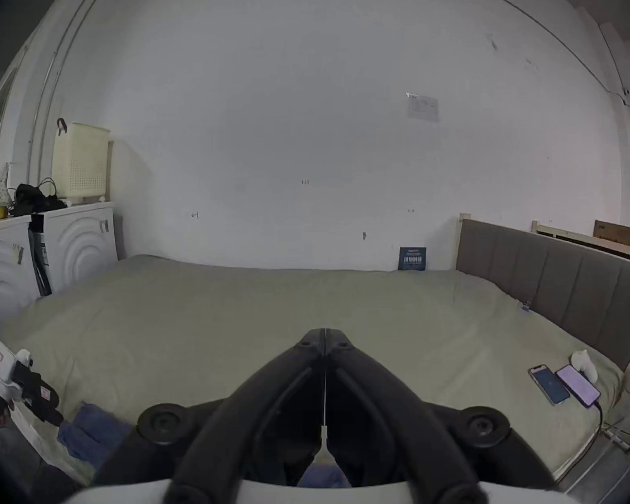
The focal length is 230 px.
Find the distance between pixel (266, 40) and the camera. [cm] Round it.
about 95 centimetres
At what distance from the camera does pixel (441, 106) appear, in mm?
about 1047 millimetres
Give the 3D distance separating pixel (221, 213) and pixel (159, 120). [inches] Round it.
about 30 inches
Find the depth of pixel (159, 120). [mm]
about 1060 millimetres
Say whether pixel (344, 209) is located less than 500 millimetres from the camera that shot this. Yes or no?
no
